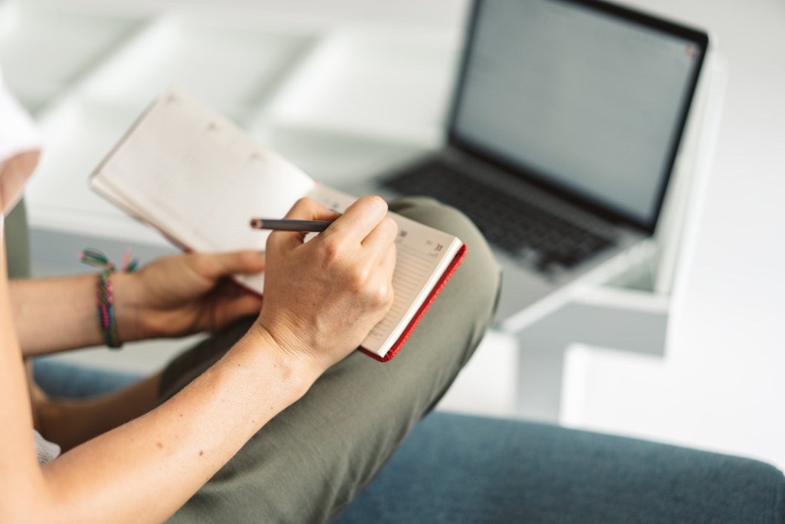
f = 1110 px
Lengthwise, the beaded bracelet at (x=106, y=291) comes in at around 71 mm.
By my estimate, the laptop keyboard is 1033 mm from the camera.
In the real scene, the pencil at (x=290, y=225) and the beaded bracelet at (x=106, y=291) are separated by 205 mm, point to point.
Looking at the pencil at (x=290, y=225) and the notebook at (x=243, y=187), the camera sits closer to the pencil.
